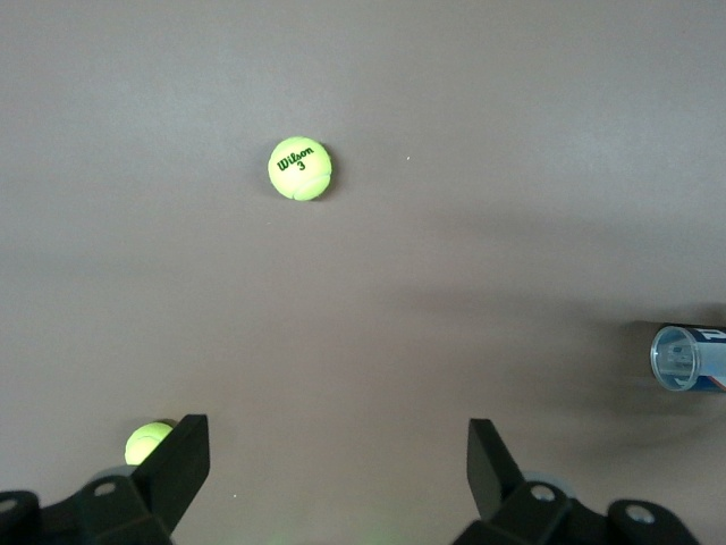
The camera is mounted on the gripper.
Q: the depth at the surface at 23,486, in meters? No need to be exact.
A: 0.65 meters
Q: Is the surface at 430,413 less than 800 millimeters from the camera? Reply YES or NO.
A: YES
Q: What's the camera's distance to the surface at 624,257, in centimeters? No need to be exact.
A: 54 centimeters
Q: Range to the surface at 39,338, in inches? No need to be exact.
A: 23 inches
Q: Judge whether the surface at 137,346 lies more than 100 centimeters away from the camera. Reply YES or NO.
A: NO
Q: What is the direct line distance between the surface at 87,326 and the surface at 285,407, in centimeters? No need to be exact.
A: 28 centimeters
